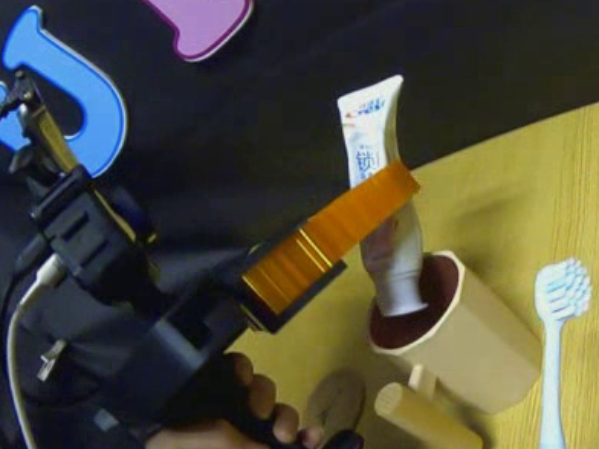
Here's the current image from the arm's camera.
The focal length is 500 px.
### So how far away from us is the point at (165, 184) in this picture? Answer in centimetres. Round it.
80 cm

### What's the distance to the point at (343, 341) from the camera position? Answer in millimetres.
511 mm

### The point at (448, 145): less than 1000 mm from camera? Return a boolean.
true

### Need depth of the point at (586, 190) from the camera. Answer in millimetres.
373 mm

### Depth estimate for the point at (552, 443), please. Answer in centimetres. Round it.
11 cm

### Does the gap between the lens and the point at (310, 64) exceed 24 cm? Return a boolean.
true

